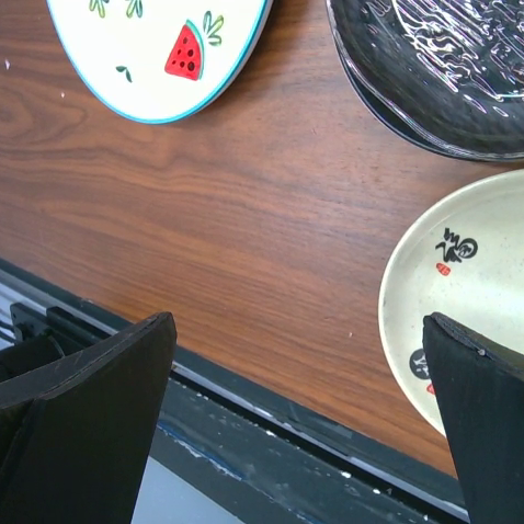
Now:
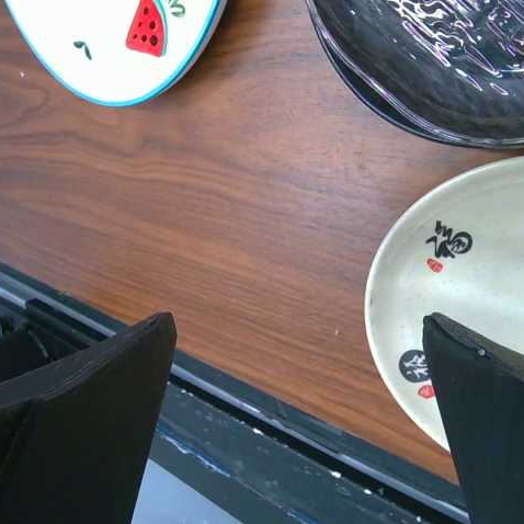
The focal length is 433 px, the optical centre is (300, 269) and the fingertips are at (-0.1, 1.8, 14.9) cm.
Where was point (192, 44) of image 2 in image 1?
[227, 70]
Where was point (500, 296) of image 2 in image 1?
[503, 297]
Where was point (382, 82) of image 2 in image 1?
[398, 104]
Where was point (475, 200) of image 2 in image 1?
[479, 208]
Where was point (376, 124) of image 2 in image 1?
[392, 142]
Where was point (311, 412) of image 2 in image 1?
[324, 413]
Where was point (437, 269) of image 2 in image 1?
[446, 272]
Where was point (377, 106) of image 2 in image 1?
[393, 125]
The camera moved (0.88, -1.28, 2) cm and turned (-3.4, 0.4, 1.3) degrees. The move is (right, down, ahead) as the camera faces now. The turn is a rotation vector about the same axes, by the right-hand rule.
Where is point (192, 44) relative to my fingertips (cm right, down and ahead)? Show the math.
Match in image 1: (227, 70)
Lens distortion: small
Without the rotation = (227, 70) rotated by (3.4, -0.4, -1.3) degrees = (217, 40)
Parallax in x = 217 − 192 = 25 px
Pixels from centre = 217 − 300 = -83 px
Depth = (focal length × move right − pixels from centre × move ahead) / parallax = (433 × 0.88 − (-83) × 2) / 25 = (381.04 − (-166)) / 25 = 547.04 / 25 = 21.9 cm
Right of the camera = (x − centre x) × depth / focal length = (192 − 300) × 21.9 / 433 = -5.5 cm
Down from the camera = (y − centre y) × depth / focal length = (44 − 269) × 21.9 / 433 = -11.4 cm
Offset = (right, down, depth) − fingertips = (-5.5, -11.4, 21.9) − (-0.1, 1.8, 14.9) = (-5.4, -13.2, 7.0) cm
Between the fingers? no
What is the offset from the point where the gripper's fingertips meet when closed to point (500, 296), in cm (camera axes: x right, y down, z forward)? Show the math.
Match in image 1: (503, 297)
Lens distortion: small
Without the rotation = (503, 297) rotated by (3.4, -0.4, -1.3) degrees = (499, 267)
Parallax in y = 267 − 296 = -29 px
Pixels from centre = 267 − 269 = -2 px
Depth = (focal length × move down − pixels from centre × move ahead) / parallax = (433 × (-1.28) − (-2) × 2) / (-29) = (-554.24 − (-4)) / (-29) = -550.24 / (-29) = 19.0 cm
Right of the camera = (x − centre x) × depth / focal length = (500 − 300) × 19.0 / 433 = 8.8 cm
Down from the camera = (y − centre y) × depth / focal length = (296 − 269) × 19.0 / 433 = 1.2 cm
Offset = (right, down, depth) − fingertips = (8.8, 1.2, 19.0) − (-0.1, 1.8, 14.9) = (8.9, -0.6, 4.1) cm
Between the fingers? no
